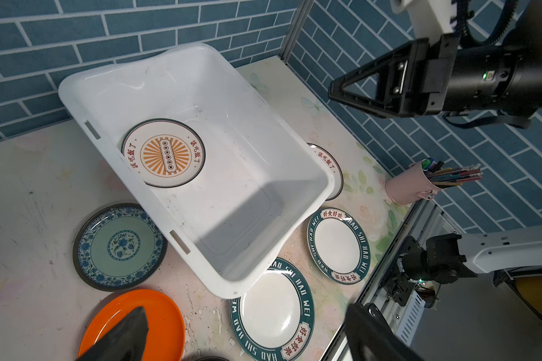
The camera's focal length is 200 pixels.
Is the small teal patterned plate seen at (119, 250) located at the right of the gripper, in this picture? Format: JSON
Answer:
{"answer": false}
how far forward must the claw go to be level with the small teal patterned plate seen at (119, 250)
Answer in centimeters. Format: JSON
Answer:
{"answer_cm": 24.0}
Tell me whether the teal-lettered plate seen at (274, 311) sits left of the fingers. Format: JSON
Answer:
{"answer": false}
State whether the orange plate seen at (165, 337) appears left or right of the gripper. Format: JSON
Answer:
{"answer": "left"}
